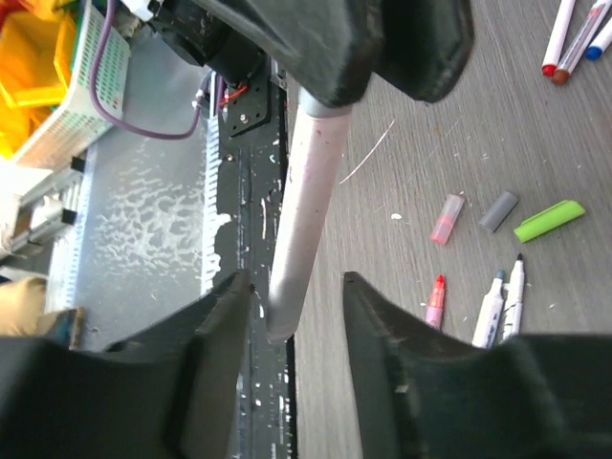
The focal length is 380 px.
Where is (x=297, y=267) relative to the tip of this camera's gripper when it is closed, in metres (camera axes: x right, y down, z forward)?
(0.001, -0.008, -0.040)

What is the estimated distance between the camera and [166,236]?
1.722ft

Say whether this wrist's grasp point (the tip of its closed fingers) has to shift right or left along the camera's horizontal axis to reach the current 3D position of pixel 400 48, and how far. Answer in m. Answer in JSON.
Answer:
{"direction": "right", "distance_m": 0.021}

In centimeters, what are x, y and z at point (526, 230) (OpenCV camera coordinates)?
(15.7, -0.2, 25.9)

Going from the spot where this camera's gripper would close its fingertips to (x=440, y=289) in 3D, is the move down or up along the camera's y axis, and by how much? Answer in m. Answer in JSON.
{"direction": "down", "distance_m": 0.025}

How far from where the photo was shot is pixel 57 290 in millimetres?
693

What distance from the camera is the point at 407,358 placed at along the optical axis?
0.06m

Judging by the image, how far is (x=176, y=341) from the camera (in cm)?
7.8

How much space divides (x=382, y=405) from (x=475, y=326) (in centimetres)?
23.3

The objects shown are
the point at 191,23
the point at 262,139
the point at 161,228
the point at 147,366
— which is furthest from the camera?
the point at 161,228

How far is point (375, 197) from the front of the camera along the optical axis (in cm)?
34.7

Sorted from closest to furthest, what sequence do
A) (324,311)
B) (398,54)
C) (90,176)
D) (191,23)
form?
1. (398,54)
2. (324,311)
3. (191,23)
4. (90,176)

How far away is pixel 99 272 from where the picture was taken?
2.014 ft

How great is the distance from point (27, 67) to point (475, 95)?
2.617ft

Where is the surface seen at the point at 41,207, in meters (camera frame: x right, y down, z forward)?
(-0.580, -0.058, 0.831)

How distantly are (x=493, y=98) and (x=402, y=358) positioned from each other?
30.9cm

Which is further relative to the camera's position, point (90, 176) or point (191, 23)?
point (90, 176)

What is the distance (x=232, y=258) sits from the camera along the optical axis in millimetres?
435

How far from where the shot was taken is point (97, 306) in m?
0.59

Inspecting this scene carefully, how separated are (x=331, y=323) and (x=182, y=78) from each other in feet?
1.60

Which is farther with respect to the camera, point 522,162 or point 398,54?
point 522,162

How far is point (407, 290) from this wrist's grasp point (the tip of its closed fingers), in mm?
184

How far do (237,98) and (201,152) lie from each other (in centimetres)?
9.2

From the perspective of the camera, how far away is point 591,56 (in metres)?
0.27

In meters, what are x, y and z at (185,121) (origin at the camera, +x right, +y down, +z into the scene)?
(-0.178, -0.172, 0.576)

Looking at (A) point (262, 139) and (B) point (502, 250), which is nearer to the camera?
(B) point (502, 250)

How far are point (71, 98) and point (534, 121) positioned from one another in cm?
67.2
